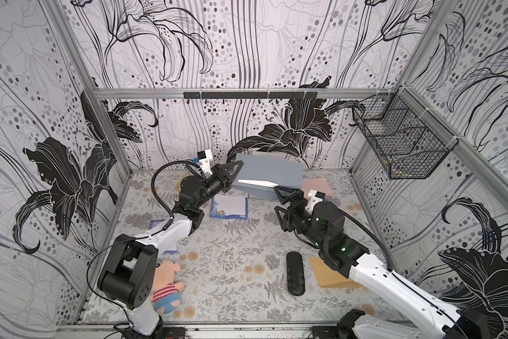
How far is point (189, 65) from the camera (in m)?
0.87
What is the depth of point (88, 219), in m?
0.94
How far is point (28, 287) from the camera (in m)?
0.67
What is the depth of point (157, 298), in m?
0.78
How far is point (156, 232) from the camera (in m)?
0.55
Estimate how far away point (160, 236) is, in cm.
54.0
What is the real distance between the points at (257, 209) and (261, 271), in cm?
28.4
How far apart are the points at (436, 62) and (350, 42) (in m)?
0.28
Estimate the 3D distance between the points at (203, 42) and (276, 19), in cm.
25.0
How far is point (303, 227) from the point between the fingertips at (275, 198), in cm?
14.6
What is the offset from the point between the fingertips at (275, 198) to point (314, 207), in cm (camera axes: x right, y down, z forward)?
6.0, 1.8, -17.5
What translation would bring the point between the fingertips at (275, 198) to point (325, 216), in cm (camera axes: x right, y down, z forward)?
7.7, 3.7, -19.8
